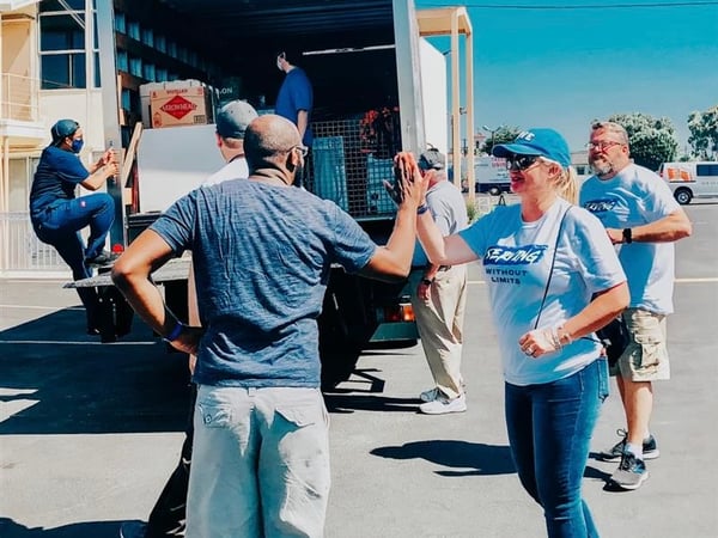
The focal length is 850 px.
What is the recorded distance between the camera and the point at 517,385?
124 inches

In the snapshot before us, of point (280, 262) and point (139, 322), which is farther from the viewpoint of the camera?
point (139, 322)

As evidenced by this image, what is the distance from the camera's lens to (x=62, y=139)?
6266 mm

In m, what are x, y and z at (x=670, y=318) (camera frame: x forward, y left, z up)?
(9.62, -3.55, -0.56)

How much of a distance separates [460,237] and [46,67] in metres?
20.6

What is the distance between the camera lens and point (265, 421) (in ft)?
8.18

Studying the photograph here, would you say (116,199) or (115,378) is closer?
(116,199)

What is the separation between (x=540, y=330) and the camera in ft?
9.84

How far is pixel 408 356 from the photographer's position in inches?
318

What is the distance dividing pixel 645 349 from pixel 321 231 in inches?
104

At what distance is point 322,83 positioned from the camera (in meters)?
9.43

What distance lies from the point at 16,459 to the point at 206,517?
10.6 feet

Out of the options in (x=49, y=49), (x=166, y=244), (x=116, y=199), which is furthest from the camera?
(x=49, y=49)

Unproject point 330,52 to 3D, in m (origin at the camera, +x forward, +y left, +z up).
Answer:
(9.13, 0.30, 2.34)

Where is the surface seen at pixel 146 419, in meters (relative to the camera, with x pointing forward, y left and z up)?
(6.16, 1.55, -1.09)

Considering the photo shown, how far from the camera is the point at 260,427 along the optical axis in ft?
8.23

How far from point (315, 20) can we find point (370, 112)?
116 centimetres

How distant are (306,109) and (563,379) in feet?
14.4

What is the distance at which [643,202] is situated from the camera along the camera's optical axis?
455cm

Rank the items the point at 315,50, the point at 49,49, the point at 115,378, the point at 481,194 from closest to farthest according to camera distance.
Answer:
the point at 115,378 → the point at 315,50 → the point at 49,49 → the point at 481,194

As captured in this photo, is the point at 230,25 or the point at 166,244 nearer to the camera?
the point at 166,244

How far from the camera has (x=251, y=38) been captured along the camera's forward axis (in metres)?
8.83

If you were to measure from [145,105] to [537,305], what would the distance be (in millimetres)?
4946
